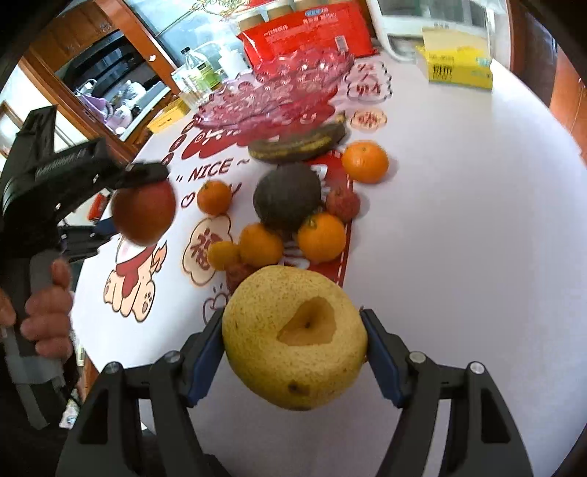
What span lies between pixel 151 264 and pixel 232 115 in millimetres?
287

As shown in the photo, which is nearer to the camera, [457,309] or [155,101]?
[457,309]

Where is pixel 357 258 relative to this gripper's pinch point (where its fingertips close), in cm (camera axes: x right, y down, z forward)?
(5.2, -3.2, 5.4)

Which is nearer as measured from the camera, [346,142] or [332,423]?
[332,423]

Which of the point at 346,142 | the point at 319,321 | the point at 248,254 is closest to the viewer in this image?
the point at 319,321

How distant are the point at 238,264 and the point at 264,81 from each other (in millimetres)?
389

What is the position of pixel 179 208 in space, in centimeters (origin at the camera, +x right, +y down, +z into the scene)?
(-17.8, -6.9, 31.2)

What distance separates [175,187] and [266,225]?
0.867 feet

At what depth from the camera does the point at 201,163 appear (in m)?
0.346

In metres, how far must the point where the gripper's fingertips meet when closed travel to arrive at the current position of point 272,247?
0.073

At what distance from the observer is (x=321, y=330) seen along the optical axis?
87 millimetres

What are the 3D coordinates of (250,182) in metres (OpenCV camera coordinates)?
(-0.056, -0.090, 0.272)

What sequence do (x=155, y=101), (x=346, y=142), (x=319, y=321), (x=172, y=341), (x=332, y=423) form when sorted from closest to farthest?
(x=319, y=321) < (x=332, y=423) < (x=172, y=341) < (x=346, y=142) < (x=155, y=101)

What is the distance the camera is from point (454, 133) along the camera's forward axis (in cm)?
19.5

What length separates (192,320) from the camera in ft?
0.716

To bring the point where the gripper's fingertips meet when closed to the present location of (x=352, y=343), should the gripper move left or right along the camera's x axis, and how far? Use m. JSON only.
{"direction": "right", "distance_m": 0.022}

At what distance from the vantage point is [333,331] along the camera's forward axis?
8.6 centimetres

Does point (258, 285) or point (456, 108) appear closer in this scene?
point (258, 285)

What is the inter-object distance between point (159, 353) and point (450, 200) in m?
0.360

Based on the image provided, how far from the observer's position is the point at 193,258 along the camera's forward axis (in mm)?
254

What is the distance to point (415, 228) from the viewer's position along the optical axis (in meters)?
0.174

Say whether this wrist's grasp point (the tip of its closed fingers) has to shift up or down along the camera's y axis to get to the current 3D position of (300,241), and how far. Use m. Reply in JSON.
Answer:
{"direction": "up", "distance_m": 0.045}

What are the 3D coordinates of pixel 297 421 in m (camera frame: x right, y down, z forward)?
(0.002, 0.136, 0.143)

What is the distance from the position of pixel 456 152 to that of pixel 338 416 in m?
0.285

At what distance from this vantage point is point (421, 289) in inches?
6.04

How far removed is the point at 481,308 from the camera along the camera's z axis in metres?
0.127

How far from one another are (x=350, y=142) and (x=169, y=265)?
0.280m
